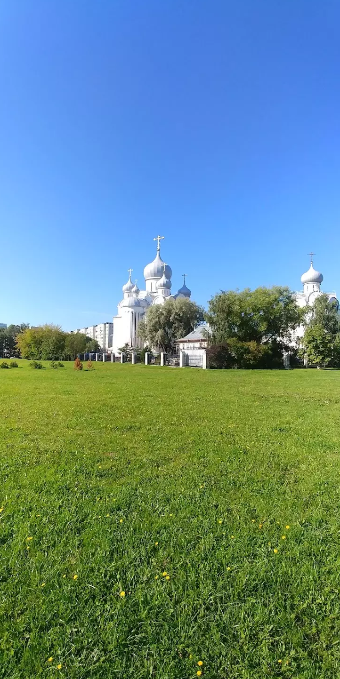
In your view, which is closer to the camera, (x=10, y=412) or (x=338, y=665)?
(x=338, y=665)

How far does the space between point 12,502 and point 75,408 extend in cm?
459

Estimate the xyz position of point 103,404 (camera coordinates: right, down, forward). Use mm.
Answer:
(-1682, 1659, 8184)

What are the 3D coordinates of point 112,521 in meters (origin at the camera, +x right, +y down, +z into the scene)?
(-0.50, 1.59, 2.82)

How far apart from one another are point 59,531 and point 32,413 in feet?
15.9

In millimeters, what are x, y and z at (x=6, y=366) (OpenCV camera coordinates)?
(-11696, 1945, 23261)

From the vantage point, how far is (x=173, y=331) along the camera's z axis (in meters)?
41.8

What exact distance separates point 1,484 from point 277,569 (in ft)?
9.40

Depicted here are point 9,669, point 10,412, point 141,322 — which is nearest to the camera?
point 9,669

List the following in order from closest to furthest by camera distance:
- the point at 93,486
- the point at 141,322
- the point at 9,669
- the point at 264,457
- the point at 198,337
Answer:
the point at 9,669, the point at 93,486, the point at 264,457, the point at 198,337, the point at 141,322

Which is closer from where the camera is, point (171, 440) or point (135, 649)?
point (135, 649)

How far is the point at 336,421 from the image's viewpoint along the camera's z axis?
6.51m

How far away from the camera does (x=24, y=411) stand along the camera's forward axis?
7.34m

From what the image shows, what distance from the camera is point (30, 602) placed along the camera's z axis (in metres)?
2.00

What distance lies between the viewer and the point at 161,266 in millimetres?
60328

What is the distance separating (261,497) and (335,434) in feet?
9.61

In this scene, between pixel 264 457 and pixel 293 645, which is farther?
pixel 264 457

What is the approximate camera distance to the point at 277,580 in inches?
85.4

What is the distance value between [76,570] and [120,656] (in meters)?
0.69

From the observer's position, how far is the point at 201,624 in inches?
72.9

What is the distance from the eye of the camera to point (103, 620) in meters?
1.88

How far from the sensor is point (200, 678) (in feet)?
5.17

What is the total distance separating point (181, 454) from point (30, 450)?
213 cm
